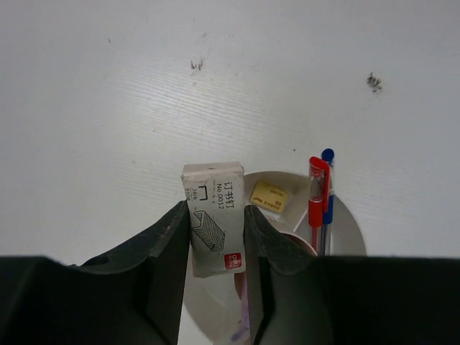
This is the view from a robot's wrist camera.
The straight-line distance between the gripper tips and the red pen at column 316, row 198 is 7.7 cm.
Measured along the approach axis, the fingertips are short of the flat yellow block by 7.8 cm.
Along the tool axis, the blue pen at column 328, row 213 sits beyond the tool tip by 2.6 cm.
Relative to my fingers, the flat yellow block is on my right.
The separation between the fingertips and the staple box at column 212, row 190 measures 1.9 cm.
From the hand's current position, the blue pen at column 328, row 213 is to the right.
